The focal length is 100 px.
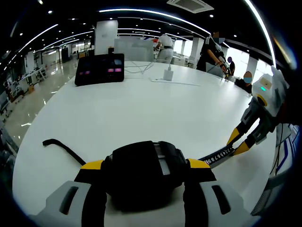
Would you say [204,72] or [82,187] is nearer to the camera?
[82,187]

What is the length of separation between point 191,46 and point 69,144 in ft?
22.819

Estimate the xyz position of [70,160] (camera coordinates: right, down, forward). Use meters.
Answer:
(-0.136, 0.079, 0.121)

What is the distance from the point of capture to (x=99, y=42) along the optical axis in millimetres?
3195

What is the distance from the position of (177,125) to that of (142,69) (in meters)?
0.541

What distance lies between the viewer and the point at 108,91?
331 mm

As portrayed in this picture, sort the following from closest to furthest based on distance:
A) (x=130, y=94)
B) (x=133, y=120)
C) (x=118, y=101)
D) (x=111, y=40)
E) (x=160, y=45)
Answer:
(x=133, y=120)
(x=118, y=101)
(x=130, y=94)
(x=160, y=45)
(x=111, y=40)

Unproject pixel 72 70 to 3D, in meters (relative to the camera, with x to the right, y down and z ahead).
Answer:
(-3.143, -1.850, 2.968)

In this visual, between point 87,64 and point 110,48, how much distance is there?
4432 millimetres

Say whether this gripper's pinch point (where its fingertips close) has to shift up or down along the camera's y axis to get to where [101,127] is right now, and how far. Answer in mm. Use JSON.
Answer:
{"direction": "up", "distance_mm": 32}

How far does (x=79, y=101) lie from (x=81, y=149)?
18.3cm

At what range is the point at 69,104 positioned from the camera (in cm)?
24.8

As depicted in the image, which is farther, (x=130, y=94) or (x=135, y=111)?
(x=130, y=94)

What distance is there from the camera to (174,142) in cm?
19.6

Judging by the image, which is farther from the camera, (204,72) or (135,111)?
(204,72)

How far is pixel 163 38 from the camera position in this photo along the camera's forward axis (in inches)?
84.29

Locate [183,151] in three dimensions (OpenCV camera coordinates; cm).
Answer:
(6.9, 7.2, 18.0)

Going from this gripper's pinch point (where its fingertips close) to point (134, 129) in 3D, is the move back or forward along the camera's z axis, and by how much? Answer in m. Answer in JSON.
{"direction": "forward", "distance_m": 0.095}

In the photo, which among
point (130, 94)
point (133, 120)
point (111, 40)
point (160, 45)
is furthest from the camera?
point (111, 40)

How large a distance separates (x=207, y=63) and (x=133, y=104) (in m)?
1.461

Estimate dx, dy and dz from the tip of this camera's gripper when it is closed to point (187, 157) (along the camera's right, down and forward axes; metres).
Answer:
(0.071, 0.023, 0.054)

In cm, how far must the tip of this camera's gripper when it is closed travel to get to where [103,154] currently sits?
8.8

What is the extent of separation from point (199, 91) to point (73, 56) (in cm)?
594.2

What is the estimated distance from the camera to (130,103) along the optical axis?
0.286m

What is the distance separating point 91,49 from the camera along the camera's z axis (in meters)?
3.492

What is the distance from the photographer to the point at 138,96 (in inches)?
12.76

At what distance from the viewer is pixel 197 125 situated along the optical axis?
0.802 feet
